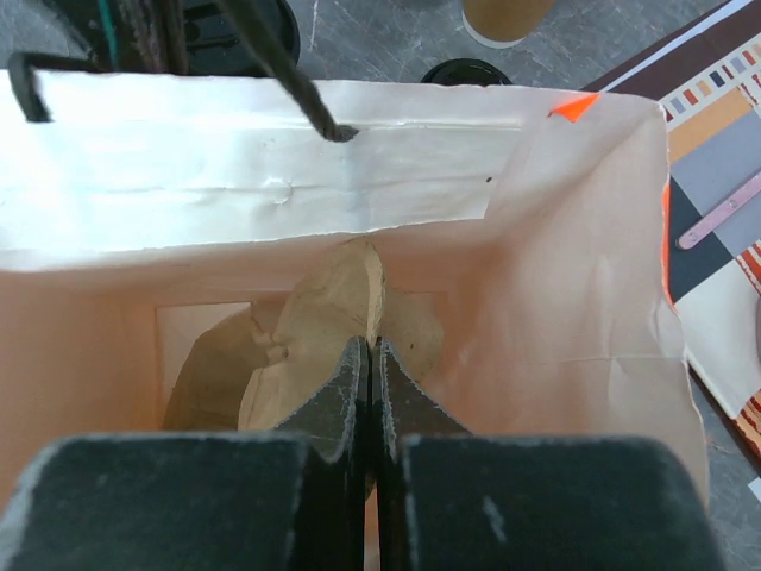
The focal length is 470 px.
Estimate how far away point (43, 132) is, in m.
0.113
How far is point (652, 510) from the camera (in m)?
0.031
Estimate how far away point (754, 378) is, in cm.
36.2
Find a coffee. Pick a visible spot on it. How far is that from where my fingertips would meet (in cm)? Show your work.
Where the fingertips would meet: pixel (372, 351), depth ≈ 14.9 cm
Coffee: pixel (497, 23), depth ≈ 36.2 cm
Ahead = object depth − fingertip depth = 36.2 − 14.9 = 21.3 cm
Right of the fingertips ≈ 9.6 cm
Down from the fingertips ≈ -22.7 cm
Total distance = √(ahead² + right² + down²) = √(21.3² + 9.6² + (-22.7)²) = 32.6 cm
